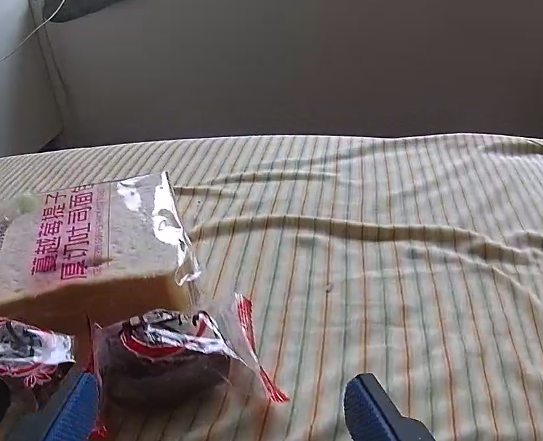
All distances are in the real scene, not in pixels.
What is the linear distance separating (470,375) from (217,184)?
0.20m

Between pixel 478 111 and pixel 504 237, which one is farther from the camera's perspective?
pixel 478 111

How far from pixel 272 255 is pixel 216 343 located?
0.09m

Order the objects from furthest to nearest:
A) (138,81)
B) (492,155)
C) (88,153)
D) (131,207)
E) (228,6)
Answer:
(138,81) → (228,6) → (88,153) → (492,155) → (131,207)

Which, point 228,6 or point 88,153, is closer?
point 88,153

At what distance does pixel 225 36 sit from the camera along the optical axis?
668 mm

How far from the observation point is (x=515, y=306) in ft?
0.57

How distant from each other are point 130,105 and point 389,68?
502mm

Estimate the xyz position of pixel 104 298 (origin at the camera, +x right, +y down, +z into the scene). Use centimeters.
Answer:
(-7.1, 3.3, 16.1)

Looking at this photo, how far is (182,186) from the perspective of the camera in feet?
0.91

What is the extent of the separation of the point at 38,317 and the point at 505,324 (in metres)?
0.22

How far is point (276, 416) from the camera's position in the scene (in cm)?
13.5

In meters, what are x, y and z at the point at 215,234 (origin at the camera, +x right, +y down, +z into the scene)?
(-0.032, 0.008, 0.232)

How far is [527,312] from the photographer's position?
0.557 ft

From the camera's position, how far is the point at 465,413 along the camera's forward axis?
0.13m

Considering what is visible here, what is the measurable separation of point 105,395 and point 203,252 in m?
0.10

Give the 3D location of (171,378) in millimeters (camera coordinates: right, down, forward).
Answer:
(-34, 54, 128)

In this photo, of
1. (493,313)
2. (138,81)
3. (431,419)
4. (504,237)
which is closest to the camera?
(431,419)

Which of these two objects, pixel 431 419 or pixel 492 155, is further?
pixel 492 155

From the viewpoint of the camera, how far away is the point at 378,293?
18.8 cm

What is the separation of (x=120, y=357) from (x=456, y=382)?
0.427ft

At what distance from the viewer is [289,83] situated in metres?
0.70

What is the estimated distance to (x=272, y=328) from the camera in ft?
0.57
